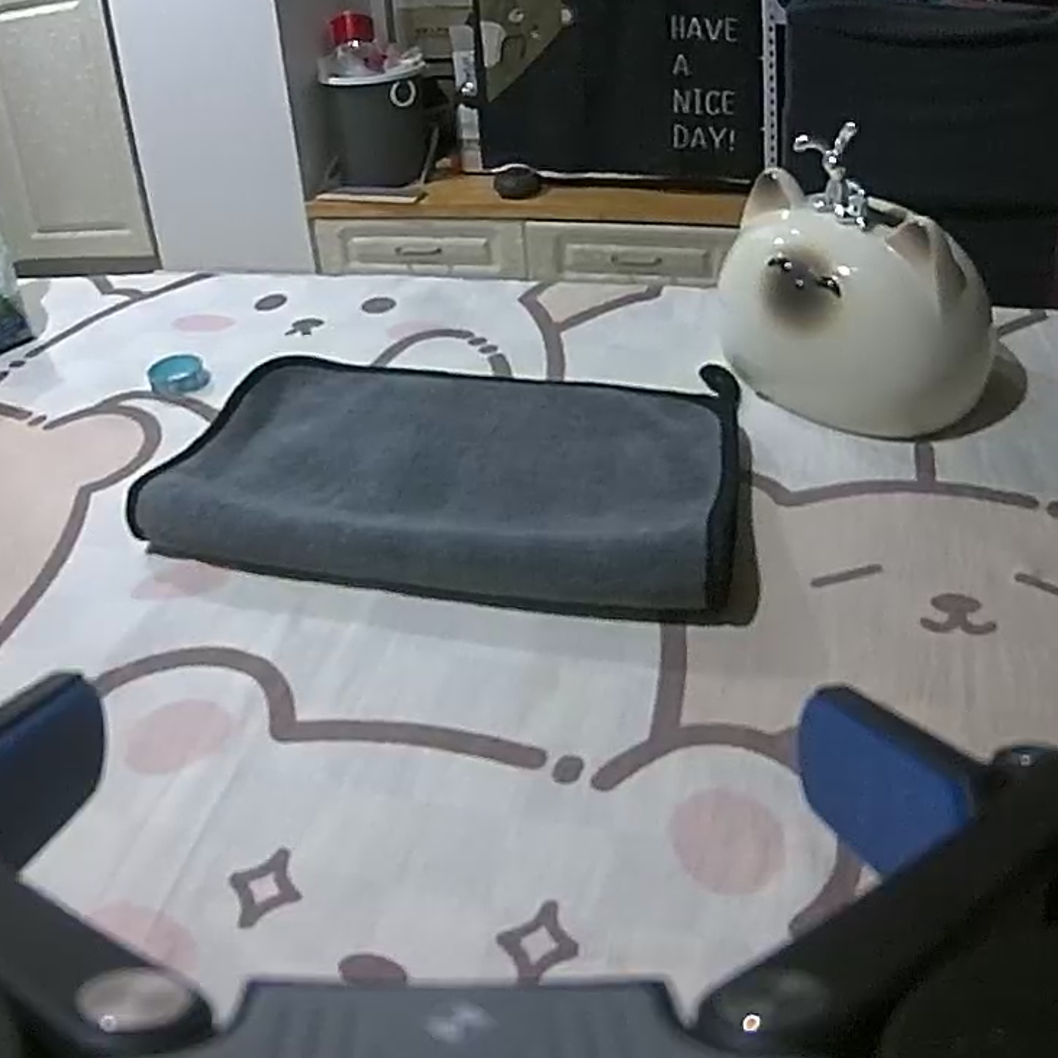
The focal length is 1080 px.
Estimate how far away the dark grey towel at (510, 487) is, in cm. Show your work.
Real size ≈ 30.2 cm
Endpoints: (141, 479), (740, 492)
Size in pixels = sqrt((740 - 141)^2 + (492 - 479)^2) = 599 px
Depth = focal length * real size / size in pixels = 1080 * 30.2 / 599 = 54.5 cm
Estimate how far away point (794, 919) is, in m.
0.33
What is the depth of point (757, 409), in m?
0.61
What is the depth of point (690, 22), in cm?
204.9
